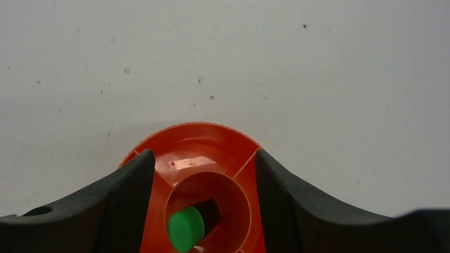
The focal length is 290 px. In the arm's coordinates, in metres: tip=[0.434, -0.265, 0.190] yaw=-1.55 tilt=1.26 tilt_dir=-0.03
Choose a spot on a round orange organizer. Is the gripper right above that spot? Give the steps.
Round orange organizer: at (205, 159)
Spot straight below the gripper: (188, 195)
Offset right in the image ≈ 0.015 m
Offset up in the image ≈ 0.035 m
Image right, in the arm's axes = (cos(yaw), sin(yaw)) = (cos(-1.55), sin(-1.55)) = (0.021, -1.000)
Image up, in the arm's axes = (-sin(yaw), cos(yaw)) = (1.000, 0.021)
Move = offset right × image right + offset up × image up = 0.015 × (0.021, -1.000) + 0.035 × (1.000, 0.021) = (0.035, -0.014) m
Target = tip + move = (0.434, -0.265) + (0.035, -0.014) = (0.469, -0.279) m
Distance to move = √(0.035² + (-0.014)²) = 0.038 m
Lined up (within 0.02 m)? 0.038 ≥ 0.02, so no
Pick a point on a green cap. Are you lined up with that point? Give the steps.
Green cap: at (185, 223)
Spot straight below the gripper: (188, 195)
Offset right in the image ≈ -0.003 m
Offset up in the image ≈ -0.021 m
Image right, in the arm's axes = (cos(yaw), sin(yaw)) = (cos(-1.55), sin(-1.55)) = (0.021, -1.000)
Image up, in the arm's axes = (-sin(yaw), cos(yaw)) = (1.000, 0.021)
Move = offset right × image right + offset up × image up = -0.003 × (0.021, -1.000) + (-0.021) × (1.000, 0.021) = (-0.021, 0.003) m
Target = tip + move = (0.434, -0.265) + (-0.021, 0.003) = (0.413, -0.262) m
Distance to move = √((-0.021)² + 0.003²) = 0.021 m
Lined up (within 0.02 m)? 0.021 ≥ 0.02, so no
